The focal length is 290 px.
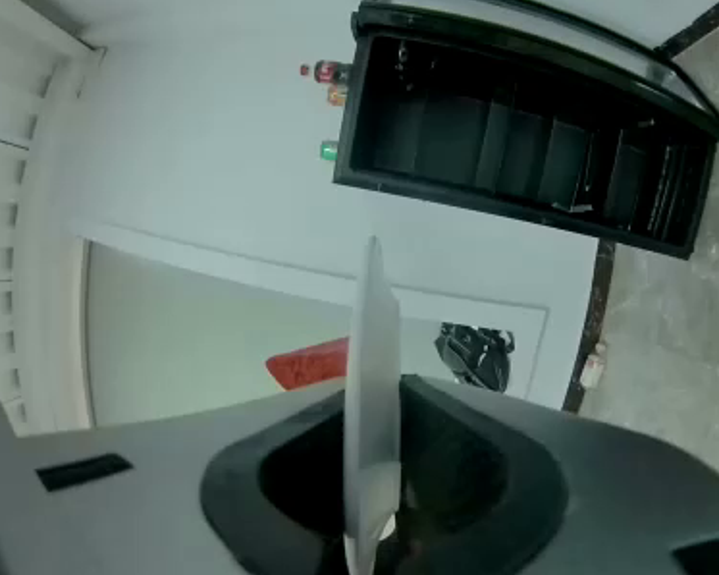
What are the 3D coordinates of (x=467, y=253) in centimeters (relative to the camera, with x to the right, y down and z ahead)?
(38.4, -11.4, 98.5)

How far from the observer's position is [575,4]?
48.3 cm

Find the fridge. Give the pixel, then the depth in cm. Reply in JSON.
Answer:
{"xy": [525, 149], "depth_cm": 79.0}

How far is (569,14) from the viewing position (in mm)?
508

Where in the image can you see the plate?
(369, 419)

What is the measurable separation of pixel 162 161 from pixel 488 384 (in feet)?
5.22

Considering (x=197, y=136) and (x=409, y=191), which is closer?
(x=409, y=191)

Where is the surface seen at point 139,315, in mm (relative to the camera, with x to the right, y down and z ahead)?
(-1020, 160, 1227)

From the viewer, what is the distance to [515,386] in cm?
106.2

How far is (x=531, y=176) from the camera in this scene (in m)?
0.81

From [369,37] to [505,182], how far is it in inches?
24.19

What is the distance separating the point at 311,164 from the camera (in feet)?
3.17

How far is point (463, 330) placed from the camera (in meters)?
1.06

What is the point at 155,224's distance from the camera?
1116 mm

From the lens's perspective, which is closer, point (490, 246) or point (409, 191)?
point (409, 191)

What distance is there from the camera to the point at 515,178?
82.4 centimetres

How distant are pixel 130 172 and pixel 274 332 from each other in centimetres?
96.6

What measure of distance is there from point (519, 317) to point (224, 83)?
1.47 meters
